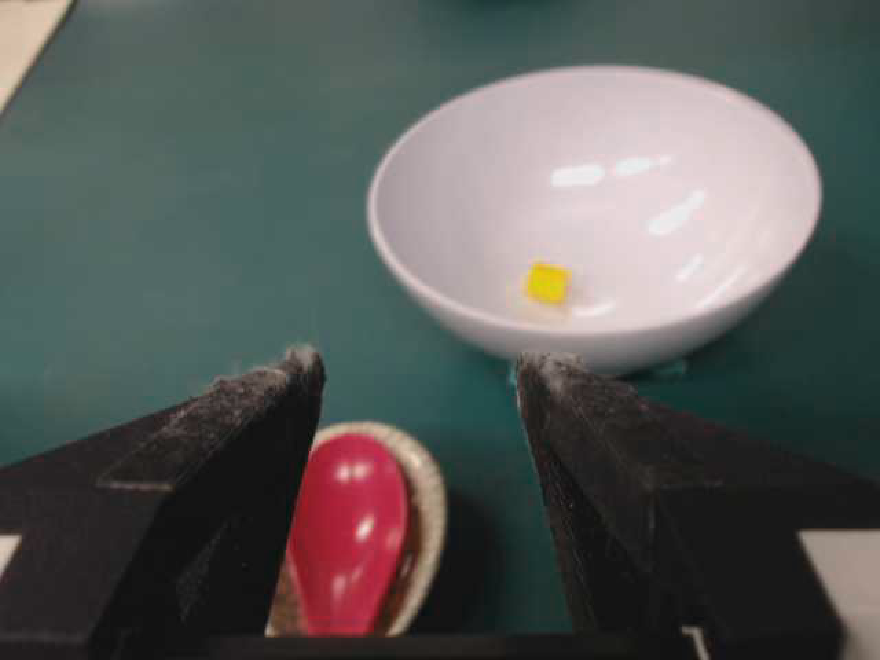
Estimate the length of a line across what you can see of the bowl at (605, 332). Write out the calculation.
True size: about 15.0 cm
Opposite edges: (372, 181), (804, 247)
Size in the image = sqrt((804 - 372)^2 + (247 - 181)^2) = 437 px
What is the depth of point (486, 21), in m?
0.554
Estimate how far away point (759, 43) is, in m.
0.494
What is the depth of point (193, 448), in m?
0.100
